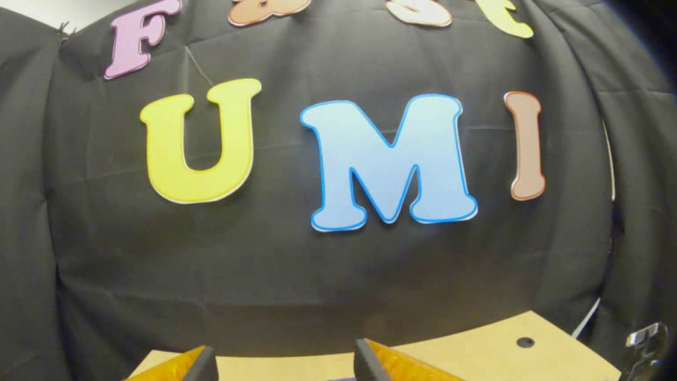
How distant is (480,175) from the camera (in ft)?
2.16

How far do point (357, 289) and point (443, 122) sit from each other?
19.91 inches

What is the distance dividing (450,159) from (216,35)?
0.77 m

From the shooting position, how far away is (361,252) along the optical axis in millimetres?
633

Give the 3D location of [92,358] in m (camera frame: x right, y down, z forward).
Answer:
(-0.879, 0.700, 0.558)

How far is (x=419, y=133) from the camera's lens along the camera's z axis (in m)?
0.66

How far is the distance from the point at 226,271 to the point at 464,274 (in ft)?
1.97

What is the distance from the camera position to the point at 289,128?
2.163 feet

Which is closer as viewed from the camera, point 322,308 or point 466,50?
point 322,308

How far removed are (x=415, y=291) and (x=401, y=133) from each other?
432mm

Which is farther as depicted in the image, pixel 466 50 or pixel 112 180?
pixel 466 50

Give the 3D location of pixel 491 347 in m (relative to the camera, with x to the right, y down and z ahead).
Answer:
(0.429, 0.431, 0.549)

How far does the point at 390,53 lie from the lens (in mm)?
691

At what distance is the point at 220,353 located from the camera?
590mm

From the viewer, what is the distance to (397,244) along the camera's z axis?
63.5 cm

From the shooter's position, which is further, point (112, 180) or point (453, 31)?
point (453, 31)

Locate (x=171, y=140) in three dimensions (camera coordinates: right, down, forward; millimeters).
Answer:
(-435, -164, 649)

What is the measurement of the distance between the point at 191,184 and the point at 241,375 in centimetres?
55.9

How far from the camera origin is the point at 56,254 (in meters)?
0.57

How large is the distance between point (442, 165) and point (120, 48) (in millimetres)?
1130

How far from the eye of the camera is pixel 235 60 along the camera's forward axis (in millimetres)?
686
